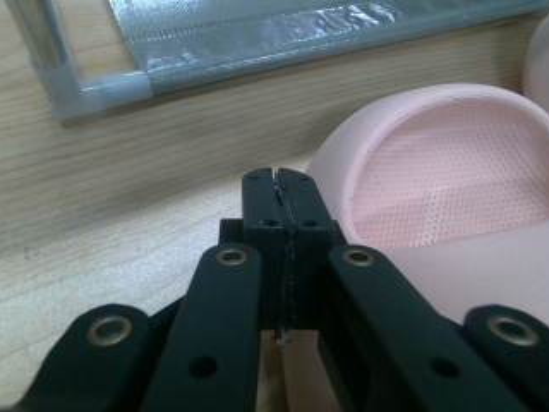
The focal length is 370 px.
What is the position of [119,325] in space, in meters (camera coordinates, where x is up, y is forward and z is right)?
(-0.020, 0.060, -0.026)

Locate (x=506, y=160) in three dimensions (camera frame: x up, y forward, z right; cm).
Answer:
(1.4, 12.2, 7.3)

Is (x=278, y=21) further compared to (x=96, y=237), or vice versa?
(x=278, y=21)

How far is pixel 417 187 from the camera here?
12.5 centimetres

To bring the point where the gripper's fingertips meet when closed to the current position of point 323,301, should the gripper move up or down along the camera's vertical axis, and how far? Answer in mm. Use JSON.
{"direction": "down", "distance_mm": 25}

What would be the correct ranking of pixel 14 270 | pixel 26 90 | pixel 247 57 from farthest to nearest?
pixel 247 57 → pixel 26 90 → pixel 14 270

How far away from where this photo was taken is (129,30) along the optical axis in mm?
149

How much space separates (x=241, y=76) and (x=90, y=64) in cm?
5.9

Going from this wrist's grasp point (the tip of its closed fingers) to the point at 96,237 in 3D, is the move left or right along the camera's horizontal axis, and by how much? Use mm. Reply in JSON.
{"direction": "left", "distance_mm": 55}

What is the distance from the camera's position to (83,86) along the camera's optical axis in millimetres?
126

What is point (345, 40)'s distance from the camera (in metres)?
0.172

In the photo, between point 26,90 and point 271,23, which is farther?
point 271,23

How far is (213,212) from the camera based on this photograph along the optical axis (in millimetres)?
130

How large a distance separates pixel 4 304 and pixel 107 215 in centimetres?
3.9

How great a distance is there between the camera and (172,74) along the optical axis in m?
0.140

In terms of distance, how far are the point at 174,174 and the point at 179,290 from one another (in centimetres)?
4.2

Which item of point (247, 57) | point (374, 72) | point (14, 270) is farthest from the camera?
point (374, 72)

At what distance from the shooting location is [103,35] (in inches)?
5.73

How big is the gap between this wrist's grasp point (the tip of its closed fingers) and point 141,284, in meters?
0.050

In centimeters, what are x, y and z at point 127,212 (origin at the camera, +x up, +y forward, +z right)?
(-0.2, 12.3, -5.0)

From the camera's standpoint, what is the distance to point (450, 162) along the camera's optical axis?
12.2 cm

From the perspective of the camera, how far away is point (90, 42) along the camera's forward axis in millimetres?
143

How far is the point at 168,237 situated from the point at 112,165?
33 mm

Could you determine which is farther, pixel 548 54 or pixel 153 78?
pixel 548 54

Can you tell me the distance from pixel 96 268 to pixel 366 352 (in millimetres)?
88

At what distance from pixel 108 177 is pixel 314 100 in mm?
89

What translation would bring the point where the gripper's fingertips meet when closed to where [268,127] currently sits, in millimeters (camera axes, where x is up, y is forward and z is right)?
(27, 41, 0)
